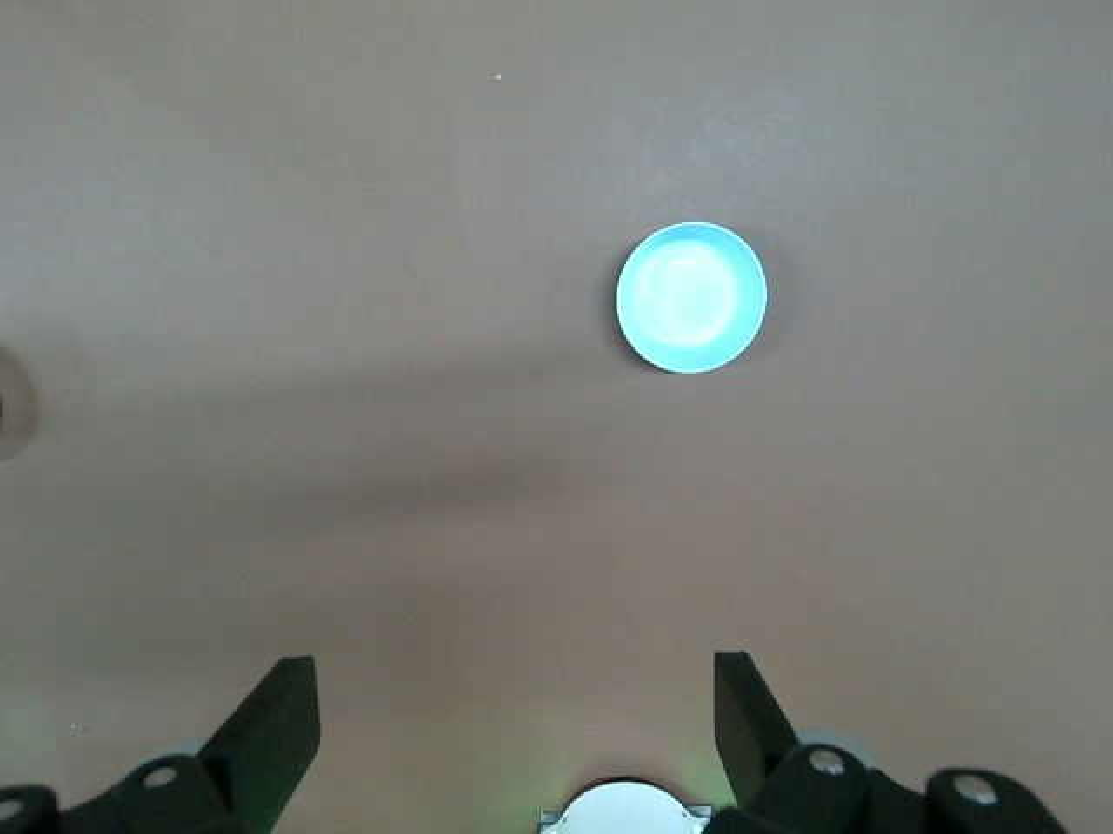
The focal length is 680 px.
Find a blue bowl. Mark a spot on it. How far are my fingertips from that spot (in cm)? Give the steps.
Where the fingertips would meet: at (516, 664), depth ≈ 16.4 cm
Blue bowl: at (693, 294), depth ≈ 57.1 cm
Forward = object depth − fingertip depth = 57.1 − 16.4 = 40.7 cm
Right of the fingertips ≈ 12.3 cm
Down from the fingertips ≈ -16.6 cm
Distance = √(forward² + right² + down²) = √(40.7² + 12.3² + (-16.6)²) = 45.6 cm
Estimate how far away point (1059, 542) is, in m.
0.613
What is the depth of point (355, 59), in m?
0.542
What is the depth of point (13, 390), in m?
0.633
